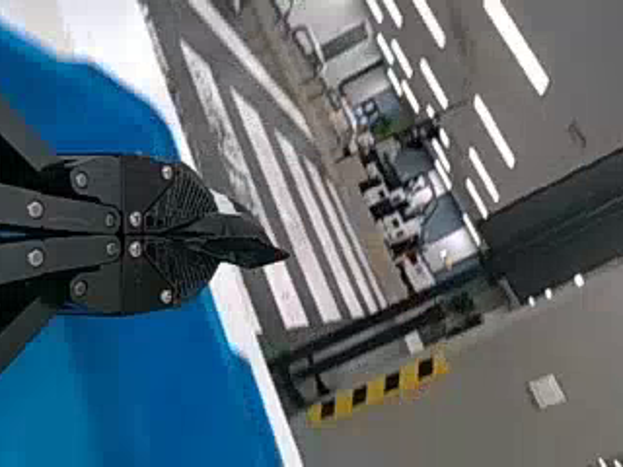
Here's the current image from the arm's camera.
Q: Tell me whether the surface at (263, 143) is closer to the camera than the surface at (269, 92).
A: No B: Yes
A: B
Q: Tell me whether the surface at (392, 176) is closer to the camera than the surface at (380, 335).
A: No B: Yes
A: A
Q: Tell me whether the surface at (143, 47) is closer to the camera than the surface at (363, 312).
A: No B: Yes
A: B
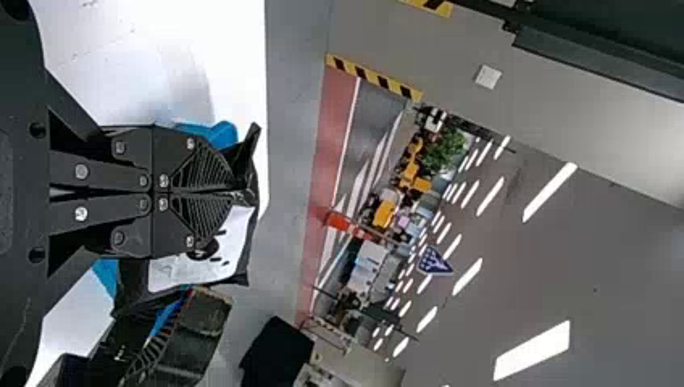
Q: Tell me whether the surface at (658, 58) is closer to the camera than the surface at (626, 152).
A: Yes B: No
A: A
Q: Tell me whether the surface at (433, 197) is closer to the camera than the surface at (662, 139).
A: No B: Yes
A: A
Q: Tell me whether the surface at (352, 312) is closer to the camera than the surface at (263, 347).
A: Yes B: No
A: B
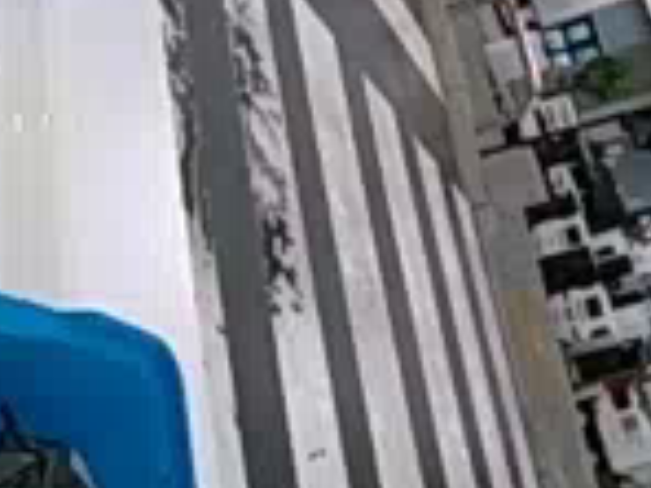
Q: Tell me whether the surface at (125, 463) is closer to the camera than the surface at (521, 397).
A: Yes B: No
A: A
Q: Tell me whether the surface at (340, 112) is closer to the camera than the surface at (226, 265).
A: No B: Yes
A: A
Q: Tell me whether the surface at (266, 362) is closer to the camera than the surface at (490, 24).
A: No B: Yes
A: B
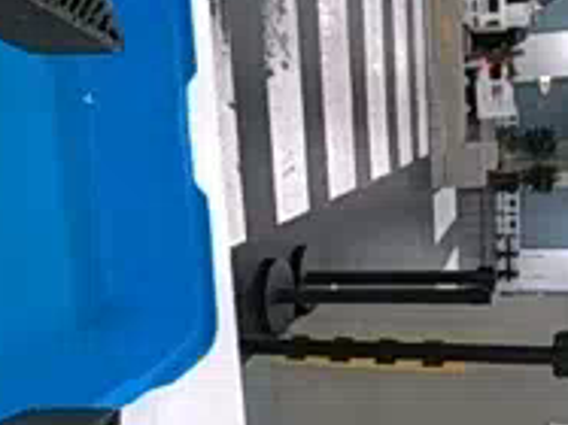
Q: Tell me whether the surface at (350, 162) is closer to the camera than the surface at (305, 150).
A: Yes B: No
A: B
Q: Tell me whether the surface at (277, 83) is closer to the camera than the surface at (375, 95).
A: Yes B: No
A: A
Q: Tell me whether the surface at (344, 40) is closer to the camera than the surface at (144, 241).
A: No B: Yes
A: A
